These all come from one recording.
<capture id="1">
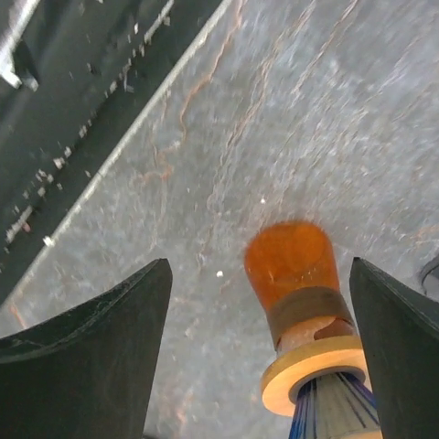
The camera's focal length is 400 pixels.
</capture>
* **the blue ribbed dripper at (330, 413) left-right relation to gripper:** right
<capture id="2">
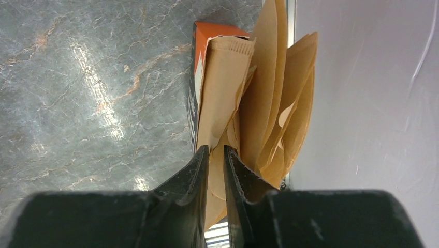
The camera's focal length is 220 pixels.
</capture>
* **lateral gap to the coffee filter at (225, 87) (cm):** 0.7 to the right
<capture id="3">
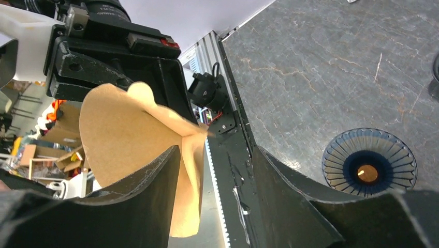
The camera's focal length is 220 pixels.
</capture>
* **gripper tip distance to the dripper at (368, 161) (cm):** 27.4
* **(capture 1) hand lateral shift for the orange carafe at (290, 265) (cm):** 2.6 to the right
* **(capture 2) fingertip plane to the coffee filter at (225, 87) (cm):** 2.6
